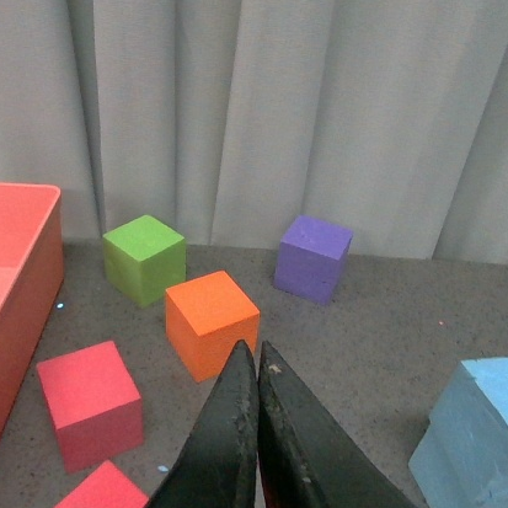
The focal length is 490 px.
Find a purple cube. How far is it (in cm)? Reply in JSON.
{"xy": [315, 245], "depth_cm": 49.7}
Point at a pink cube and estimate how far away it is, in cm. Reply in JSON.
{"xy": [94, 399], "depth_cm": 33.6}
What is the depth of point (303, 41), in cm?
44.4
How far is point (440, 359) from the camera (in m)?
0.465
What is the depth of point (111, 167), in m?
0.528
